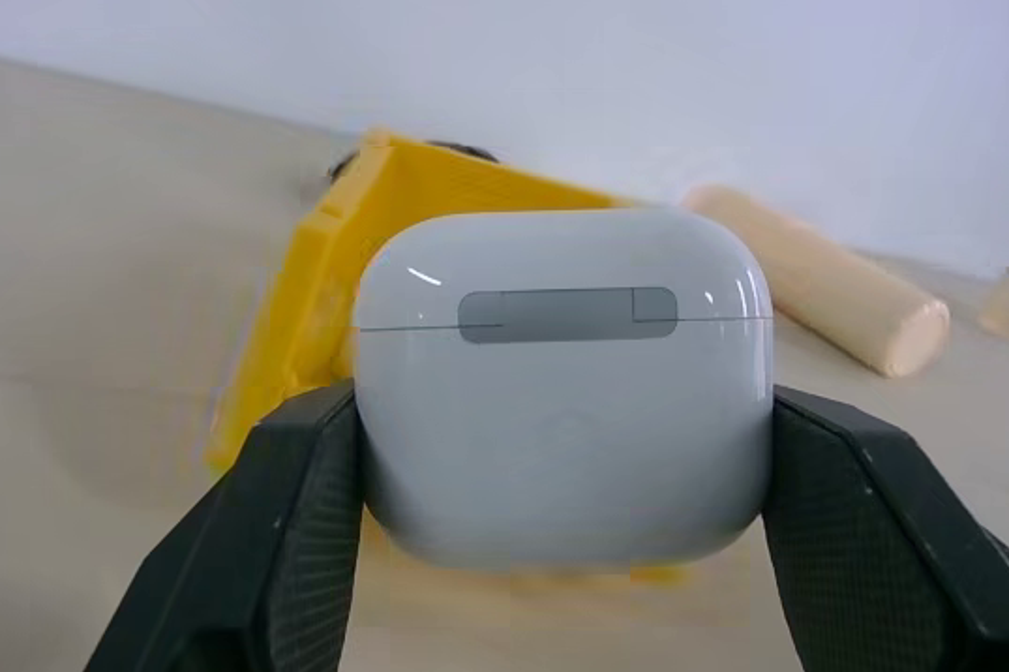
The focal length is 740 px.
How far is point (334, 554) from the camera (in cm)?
7.9
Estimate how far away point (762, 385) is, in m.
0.09
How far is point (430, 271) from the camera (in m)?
0.09
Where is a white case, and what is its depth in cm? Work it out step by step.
Pixel: (567, 387)
Edges: (357, 393), (771, 386)
Size in pixels = √((771 − 357)² + (393 − 386)²) = 414 px
Actual size ≈ 5.0 cm
Depth = focal length × actual size / size in pixels = 740 × 5.0 / 414 = 8.9 cm
